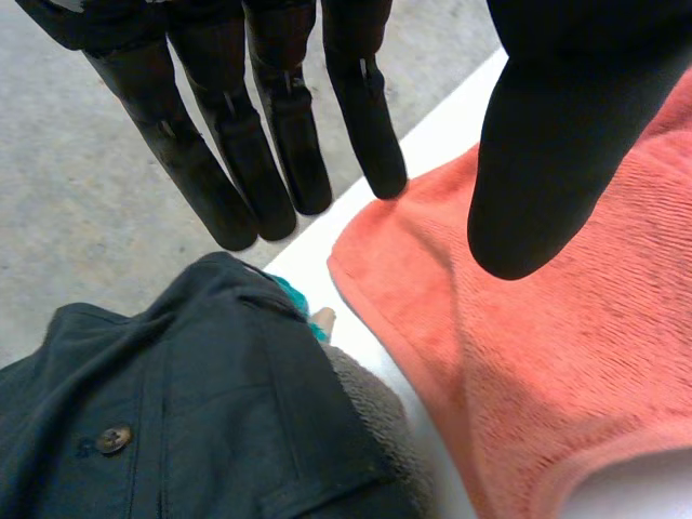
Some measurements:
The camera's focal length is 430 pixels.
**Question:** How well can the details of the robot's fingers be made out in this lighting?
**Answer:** The fingers look very dark, almost like silhouettes, so little detail shows on them.

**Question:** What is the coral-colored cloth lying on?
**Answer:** The coral cloth is lying on a white surface.

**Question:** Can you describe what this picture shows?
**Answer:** A black robotic hand reaches over a coral towel on a white surface, beside a dark garment with a button and a greyish fuzzy cloth, with a grey floor beyond.

**Question:** Please verify whether the lens is less than 10 cm from the dark garment at pixel x=174, y=423. Answer yes or no.
**Answer:** no

